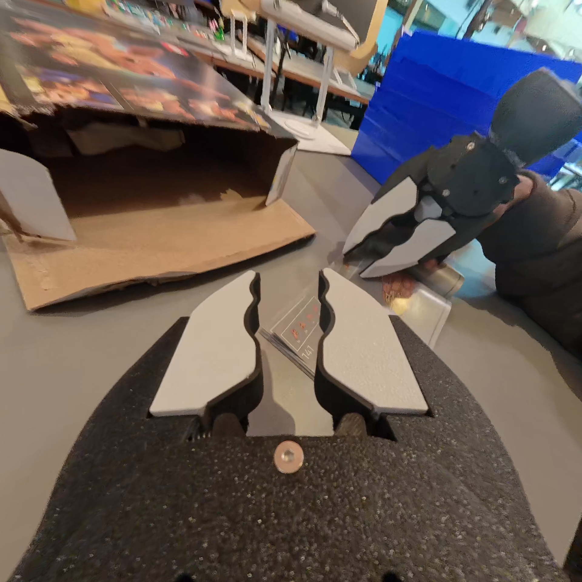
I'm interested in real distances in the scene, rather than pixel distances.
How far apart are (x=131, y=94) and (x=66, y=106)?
6.2cm

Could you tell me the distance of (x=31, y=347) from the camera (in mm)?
138

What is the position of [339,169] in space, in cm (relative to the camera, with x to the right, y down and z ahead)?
(9.3, -23.4, 47.1)

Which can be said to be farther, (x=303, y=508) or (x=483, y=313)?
(x=483, y=313)

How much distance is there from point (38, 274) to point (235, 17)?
1907 millimetres

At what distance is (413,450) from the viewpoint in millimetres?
54

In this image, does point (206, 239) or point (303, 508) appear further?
point (206, 239)

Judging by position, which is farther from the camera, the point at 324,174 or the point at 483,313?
the point at 324,174

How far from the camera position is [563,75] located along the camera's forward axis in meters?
0.268

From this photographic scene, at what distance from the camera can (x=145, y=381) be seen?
6.9 centimetres

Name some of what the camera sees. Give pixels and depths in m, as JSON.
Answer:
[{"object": "torn-open cardboard set box", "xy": [157, 245], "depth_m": 0.210}, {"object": "white stand", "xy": [302, 125], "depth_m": 0.537}, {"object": "dark sleeve", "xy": [542, 252], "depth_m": 0.284}, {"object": "blue panel", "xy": [441, 104], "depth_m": 0.372}]

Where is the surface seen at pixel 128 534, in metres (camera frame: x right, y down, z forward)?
(-0.027, 0.040, 0.040)

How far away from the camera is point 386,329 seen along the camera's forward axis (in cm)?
8.7

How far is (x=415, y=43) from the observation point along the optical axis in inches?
15.26

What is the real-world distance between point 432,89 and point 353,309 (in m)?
0.468

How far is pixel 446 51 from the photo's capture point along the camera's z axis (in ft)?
1.166

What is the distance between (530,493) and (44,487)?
304 millimetres

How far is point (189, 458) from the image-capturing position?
0.049 meters
